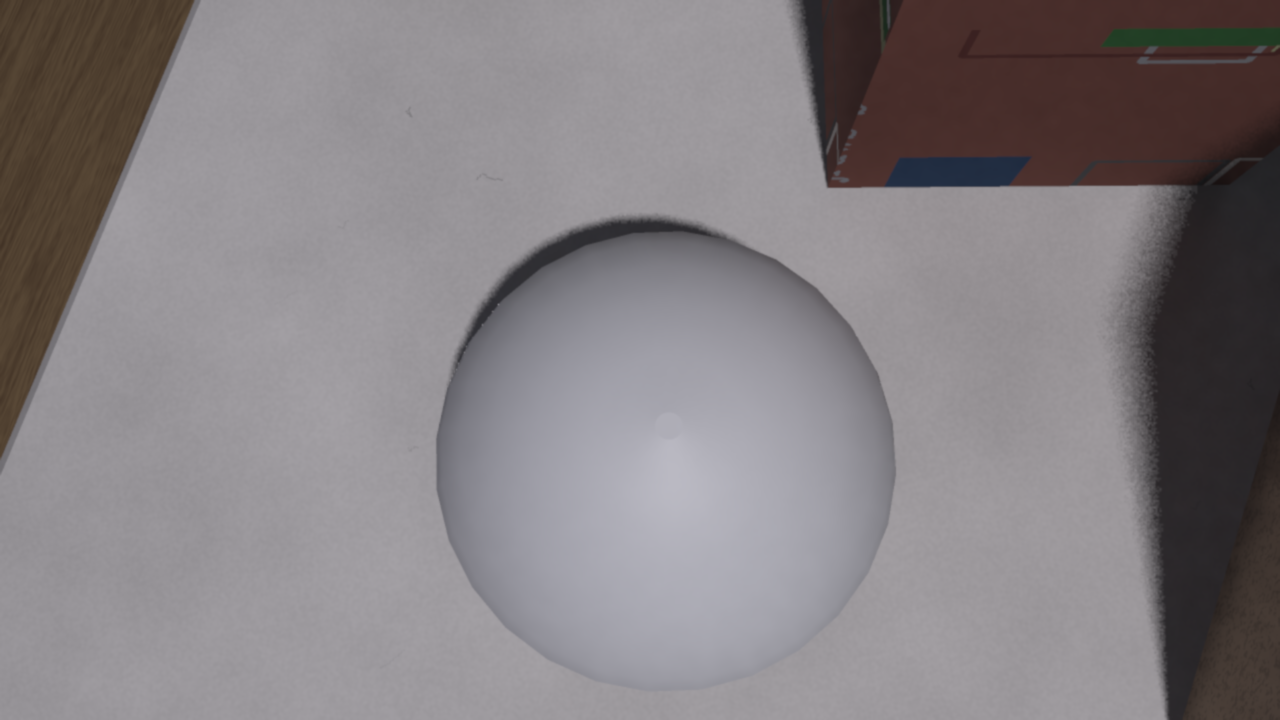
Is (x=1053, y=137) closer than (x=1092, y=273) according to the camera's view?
Yes

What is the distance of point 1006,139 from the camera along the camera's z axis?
0.764 feet

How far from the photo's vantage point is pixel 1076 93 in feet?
0.701

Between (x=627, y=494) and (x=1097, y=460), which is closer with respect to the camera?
(x=627, y=494)

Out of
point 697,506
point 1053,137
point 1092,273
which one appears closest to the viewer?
point 697,506

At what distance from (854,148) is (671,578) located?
86 millimetres

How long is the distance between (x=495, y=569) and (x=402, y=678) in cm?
5.7

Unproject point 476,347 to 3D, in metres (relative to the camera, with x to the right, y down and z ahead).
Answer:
(-0.023, -0.002, 0.204)

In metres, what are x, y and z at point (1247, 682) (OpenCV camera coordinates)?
(0.091, 0.049, 0.221)

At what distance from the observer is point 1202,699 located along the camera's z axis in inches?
9.26

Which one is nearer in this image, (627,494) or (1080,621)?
(627,494)

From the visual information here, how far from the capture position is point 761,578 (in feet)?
0.614

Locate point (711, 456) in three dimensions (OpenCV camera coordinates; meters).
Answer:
(0.009, 0.012, 0.183)

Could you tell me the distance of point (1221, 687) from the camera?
229 mm

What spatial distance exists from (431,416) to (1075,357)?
111 millimetres

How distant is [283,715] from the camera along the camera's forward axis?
0.791 feet

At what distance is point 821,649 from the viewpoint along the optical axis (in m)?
0.243

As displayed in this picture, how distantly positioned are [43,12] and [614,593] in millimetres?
1195

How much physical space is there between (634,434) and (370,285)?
0.290 ft

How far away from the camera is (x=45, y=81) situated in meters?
1.214

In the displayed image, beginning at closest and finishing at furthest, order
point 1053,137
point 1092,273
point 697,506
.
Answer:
point 697,506 → point 1053,137 → point 1092,273

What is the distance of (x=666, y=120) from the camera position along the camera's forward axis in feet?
0.855

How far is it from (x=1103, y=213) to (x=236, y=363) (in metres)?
0.153
